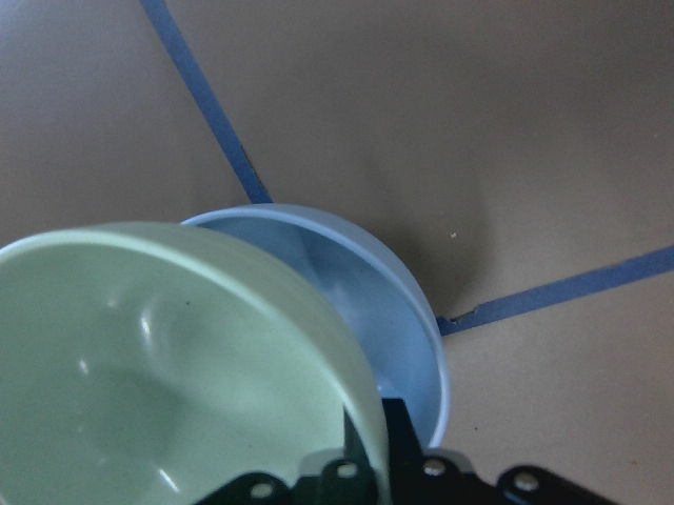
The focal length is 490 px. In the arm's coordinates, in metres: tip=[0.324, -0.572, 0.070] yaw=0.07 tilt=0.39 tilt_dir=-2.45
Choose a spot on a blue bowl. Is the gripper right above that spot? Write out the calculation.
Blue bowl: pixel (358, 285)
Going straight down, the gripper lands at: (407, 343)
Gap right in the image ~ -0.023 m
Gap up in the image ~ 0.024 m
Image right, in the arm's axes = (cos(yaw), sin(yaw)) = (cos(0.07), sin(0.07)) = (0.998, 0.070)
Image up, in the arm's axes = (-sin(yaw), cos(yaw)) = (-0.070, 0.998)
Move = gap right * image right + gap up * image up = -0.023 * (0.998, 0.070) + 0.024 * (-0.070, 0.998) = (-0.025, 0.022) m
Goal = tip + move = (0.324, -0.572) + (-0.025, 0.022) = (0.299, -0.550) m
Length of the move = sqrt((-0.025)**2 + 0.022**2) = 0.033 m
Lined up (within 0.02 m)? 0.033 >= 0.02, so no
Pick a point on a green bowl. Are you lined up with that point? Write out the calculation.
Green bowl: pixel (159, 368)
Going straight down, the gripper lands at: (407, 343)
Gap right in the image ~ -0.078 m
Gap up in the image ~ 0.013 m, ignoring height (the point only appears below the landing spot because of the viewpoint)
Image right, in the arm's axes = (cos(yaw), sin(yaw)) = (cos(0.07), sin(0.07)) = (0.998, 0.070)
Image up, in the arm's axes = (-sin(yaw), cos(yaw)) = (-0.070, 0.998)
Move = gap right * image right + gap up * image up = -0.078 * (0.998, 0.070) + 0.013 * (-0.070, 0.998) = (-0.079, 0.008) m
Goal = tip + move = (0.324, -0.572) + (-0.079, 0.008) = (0.245, -0.564) m
Length of the move = sqrt((-0.079)**2 + 0.008**2) = 0.079 m
Lined up (within 0.02 m)? 0.079 >= 0.02, so no
